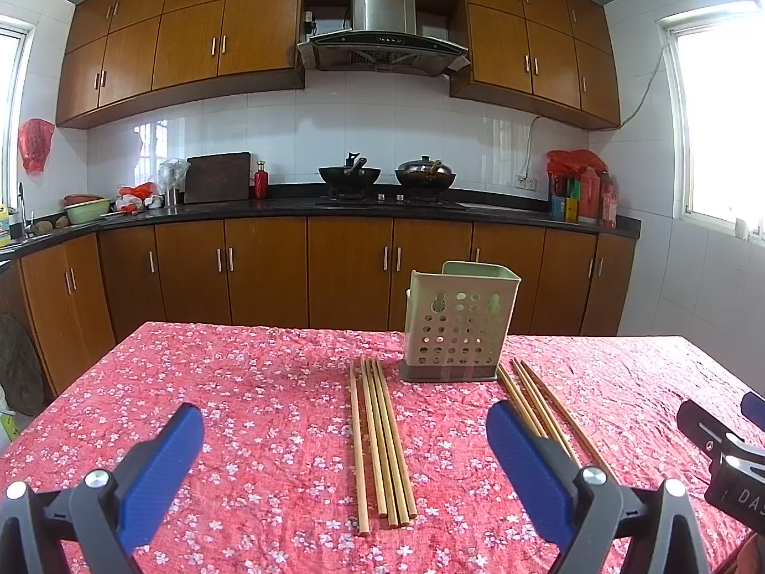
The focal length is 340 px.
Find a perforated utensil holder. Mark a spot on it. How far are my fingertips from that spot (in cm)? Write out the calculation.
Where the fingertips would meet: at (346, 401), depth ≈ 13.1 cm
Perforated utensil holder: at (460, 309), depth ≈ 38.2 cm
Forward = object depth - fingertip depth = 38.2 - 13.1 = 25.1 cm
Right of the fingertips ≈ 13.2 cm
Down from the fingertips ≈ -3.9 cm
Distance = √(forward² + right² + down²) = √(25.1² + 13.2² + (-3.9)²) = 28.6 cm
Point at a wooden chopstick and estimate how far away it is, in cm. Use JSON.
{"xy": [353, 381], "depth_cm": 41.3}
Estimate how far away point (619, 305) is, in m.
1.616
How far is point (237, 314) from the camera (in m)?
1.585
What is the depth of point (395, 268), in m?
1.526
